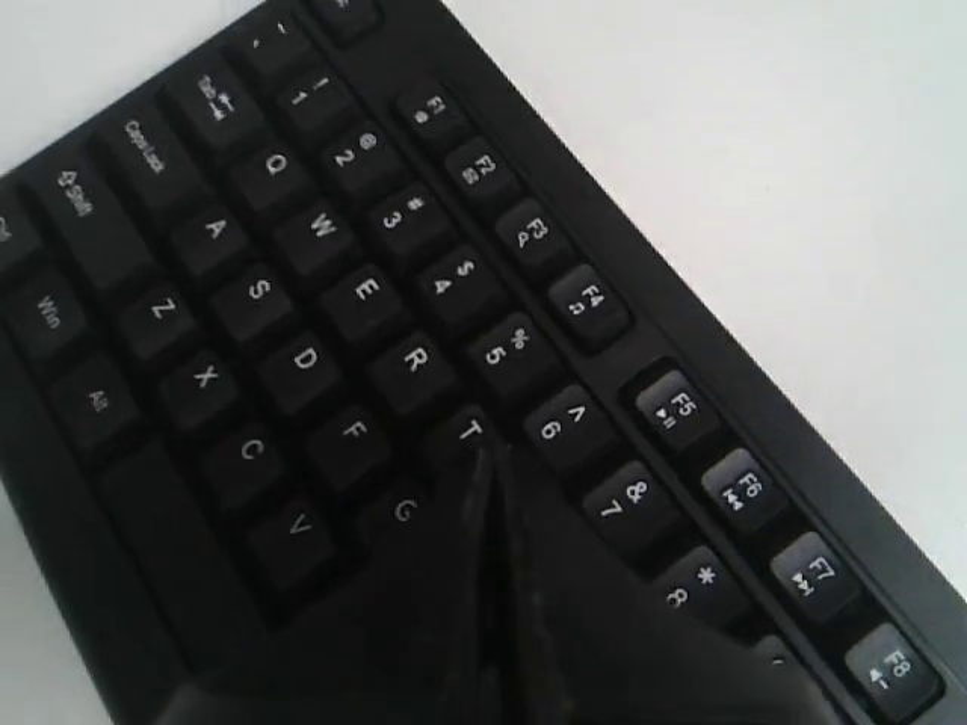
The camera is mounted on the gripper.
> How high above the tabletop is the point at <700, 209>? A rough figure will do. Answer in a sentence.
The point at <700, 209> is 0in above the tabletop.
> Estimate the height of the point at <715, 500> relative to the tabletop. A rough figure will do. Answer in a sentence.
The point at <715, 500> is 1in above the tabletop.
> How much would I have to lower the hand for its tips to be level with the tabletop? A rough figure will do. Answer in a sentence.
The fingertips are 2in off the tabletop.
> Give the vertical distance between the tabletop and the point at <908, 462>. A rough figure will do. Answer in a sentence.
Measured up from the tabletop, the point at <908, 462> is at 0in.
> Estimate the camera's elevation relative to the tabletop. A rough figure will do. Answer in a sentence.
The lens's height over the tabletop is 7in.
